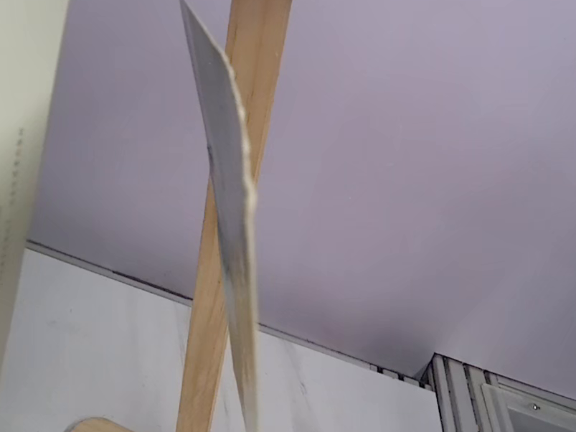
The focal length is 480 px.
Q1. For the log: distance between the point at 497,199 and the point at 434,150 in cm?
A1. 9.6 centimeters

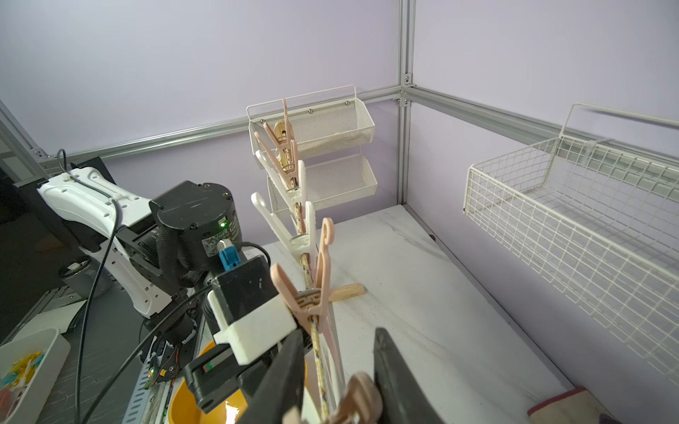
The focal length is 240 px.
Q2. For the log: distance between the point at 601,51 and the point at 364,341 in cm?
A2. 60.0 centimeters

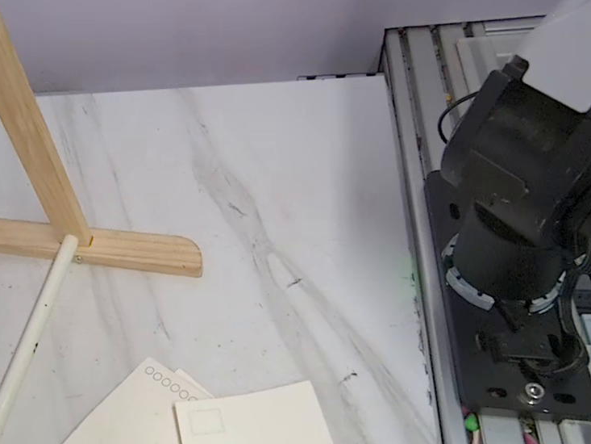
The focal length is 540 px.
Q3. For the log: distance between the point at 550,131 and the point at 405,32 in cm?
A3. 36.6 centimeters

